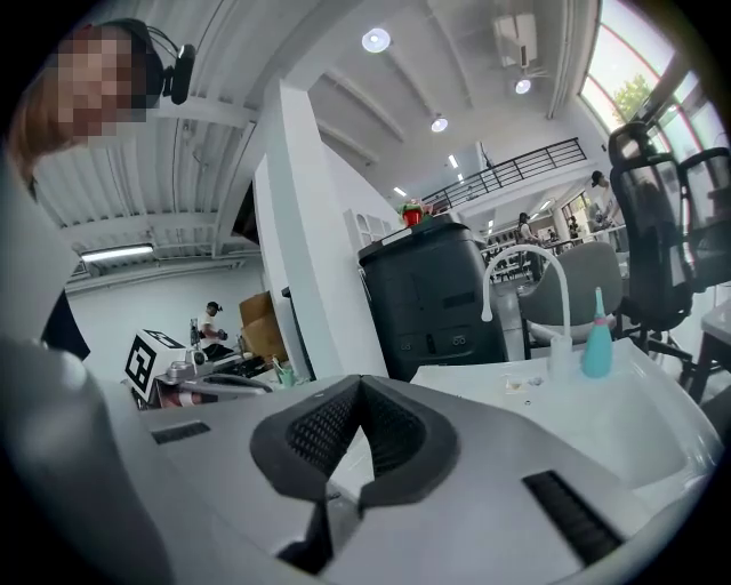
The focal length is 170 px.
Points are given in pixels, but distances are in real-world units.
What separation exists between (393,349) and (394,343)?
0.108ft

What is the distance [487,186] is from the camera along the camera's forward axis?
4.361 meters

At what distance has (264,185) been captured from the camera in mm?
1576

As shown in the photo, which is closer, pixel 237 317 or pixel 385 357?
pixel 385 357

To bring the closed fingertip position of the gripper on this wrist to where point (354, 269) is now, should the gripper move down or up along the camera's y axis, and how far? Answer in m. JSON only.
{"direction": "up", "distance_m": 0.150}

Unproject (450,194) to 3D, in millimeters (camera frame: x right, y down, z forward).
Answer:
(3138, -3474, 5391)

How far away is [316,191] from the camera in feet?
2.302

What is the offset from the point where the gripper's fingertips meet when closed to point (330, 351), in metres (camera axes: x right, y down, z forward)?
(-0.117, 0.173, 0.506)

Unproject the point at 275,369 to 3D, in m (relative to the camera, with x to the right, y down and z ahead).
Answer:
(-0.499, 0.448, 0.862)

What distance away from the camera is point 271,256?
1.504 m

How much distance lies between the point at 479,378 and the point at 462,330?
0.712ft

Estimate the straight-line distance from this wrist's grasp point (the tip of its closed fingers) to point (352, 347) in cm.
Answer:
57.1

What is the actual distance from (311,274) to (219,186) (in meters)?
2.504

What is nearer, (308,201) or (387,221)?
(308,201)

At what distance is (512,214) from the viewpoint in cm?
421.5

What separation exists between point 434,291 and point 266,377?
1.182 meters

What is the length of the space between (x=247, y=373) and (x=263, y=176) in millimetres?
2039

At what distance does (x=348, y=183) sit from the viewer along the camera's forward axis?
8.964ft

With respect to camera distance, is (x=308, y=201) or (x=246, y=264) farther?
(x=246, y=264)

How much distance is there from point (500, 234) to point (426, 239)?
5948 mm

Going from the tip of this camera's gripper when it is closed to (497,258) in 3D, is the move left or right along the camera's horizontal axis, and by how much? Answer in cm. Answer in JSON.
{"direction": "right", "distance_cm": 34.3}

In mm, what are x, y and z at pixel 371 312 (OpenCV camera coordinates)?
(39, 111, 858)

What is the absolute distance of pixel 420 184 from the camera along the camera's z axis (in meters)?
5.576

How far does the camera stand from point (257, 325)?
1522mm

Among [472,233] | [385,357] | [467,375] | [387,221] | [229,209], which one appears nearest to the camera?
[467,375]

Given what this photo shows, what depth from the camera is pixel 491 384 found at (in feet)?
1.289

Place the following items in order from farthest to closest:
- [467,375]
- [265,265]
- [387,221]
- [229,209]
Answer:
[387,221] > [229,209] > [265,265] > [467,375]
